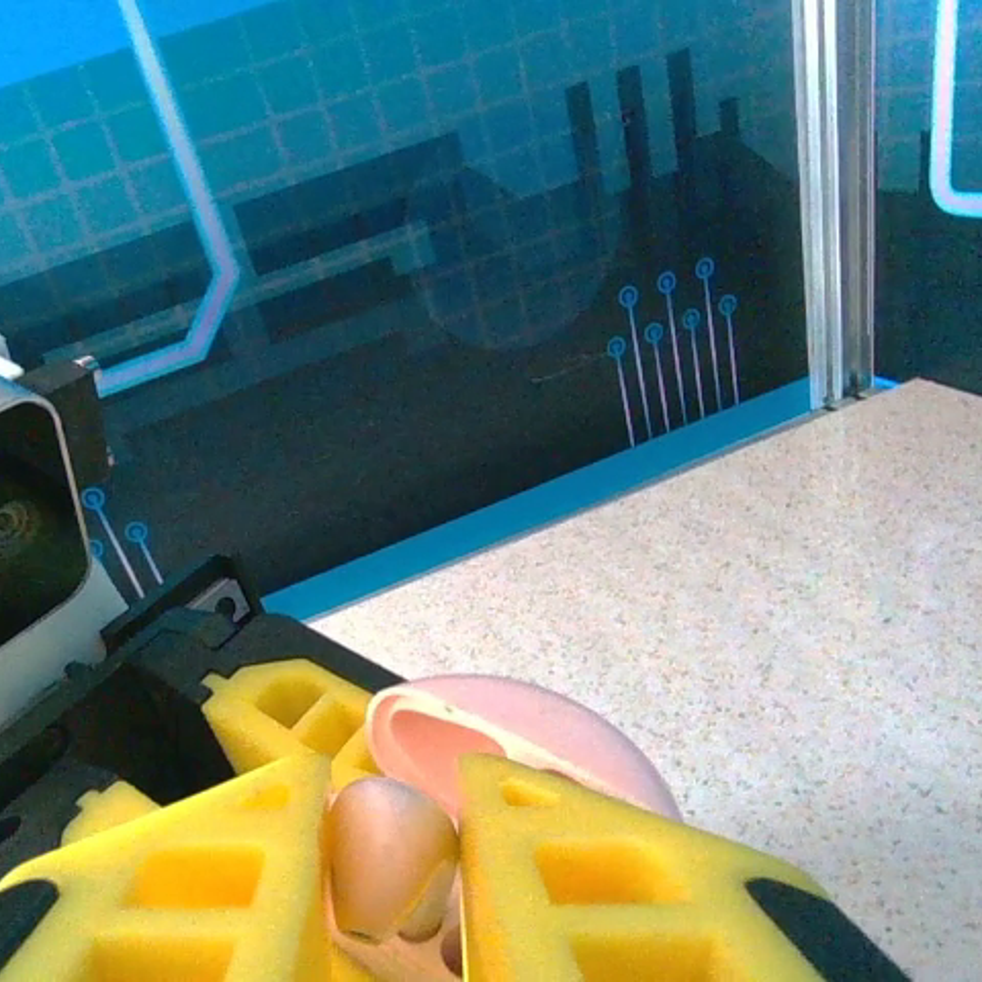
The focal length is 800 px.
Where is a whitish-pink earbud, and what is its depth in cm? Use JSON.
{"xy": [393, 850], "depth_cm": 8.0}
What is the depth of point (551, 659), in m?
0.51
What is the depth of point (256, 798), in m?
0.08
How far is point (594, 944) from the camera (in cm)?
5.7
